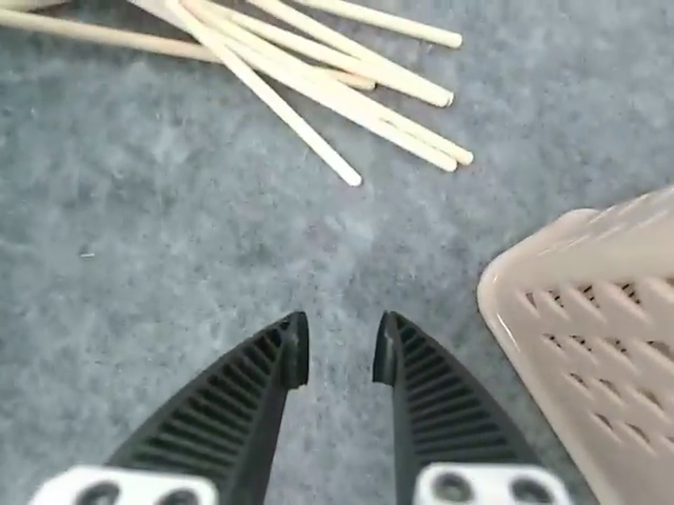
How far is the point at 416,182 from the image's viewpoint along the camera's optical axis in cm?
19.9

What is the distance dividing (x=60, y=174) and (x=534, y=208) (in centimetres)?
19.0

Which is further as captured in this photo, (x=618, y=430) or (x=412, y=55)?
(x=412, y=55)

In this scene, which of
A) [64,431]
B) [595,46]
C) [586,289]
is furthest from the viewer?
[595,46]

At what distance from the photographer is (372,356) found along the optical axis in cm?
18.6

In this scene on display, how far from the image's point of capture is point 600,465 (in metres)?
0.18

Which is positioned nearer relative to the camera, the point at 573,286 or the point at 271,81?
the point at 573,286

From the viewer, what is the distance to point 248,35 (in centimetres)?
19.4

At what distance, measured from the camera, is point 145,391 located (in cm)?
17.4

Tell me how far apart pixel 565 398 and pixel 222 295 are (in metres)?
0.13

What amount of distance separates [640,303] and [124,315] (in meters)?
0.16

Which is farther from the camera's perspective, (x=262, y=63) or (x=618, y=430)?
(x=262, y=63)

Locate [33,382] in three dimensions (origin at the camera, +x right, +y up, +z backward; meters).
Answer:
(-0.106, -0.047, -0.170)

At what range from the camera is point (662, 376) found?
118mm

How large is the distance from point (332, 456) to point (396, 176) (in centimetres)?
11.2

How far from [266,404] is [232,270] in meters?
0.09

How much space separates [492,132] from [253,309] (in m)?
0.13

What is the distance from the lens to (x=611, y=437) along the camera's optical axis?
157mm

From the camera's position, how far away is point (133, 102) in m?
0.19

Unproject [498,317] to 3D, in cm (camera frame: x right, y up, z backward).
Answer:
(6.6, -2.7, -19.0)

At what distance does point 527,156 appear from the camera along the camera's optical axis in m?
0.21

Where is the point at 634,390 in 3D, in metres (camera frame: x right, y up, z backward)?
(0.084, -0.039, -0.133)

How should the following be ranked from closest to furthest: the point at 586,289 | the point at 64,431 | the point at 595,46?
1. the point at 586,289
2. the point at 64,431
3. the point at 595,46
